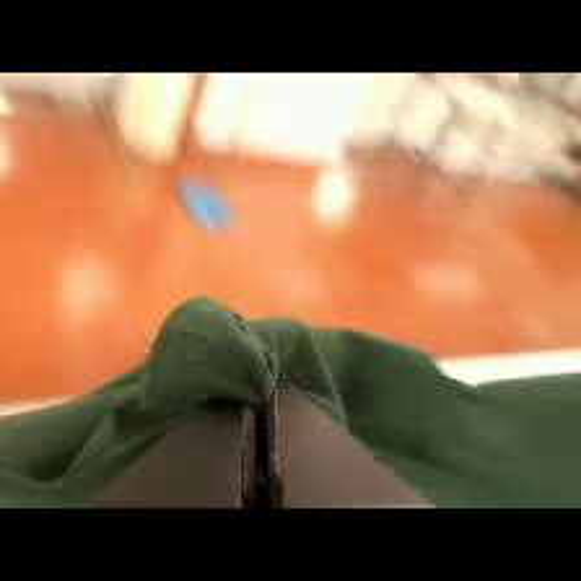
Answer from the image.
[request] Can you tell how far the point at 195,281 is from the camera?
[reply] Roughly 42.1 in from the viewpoint.
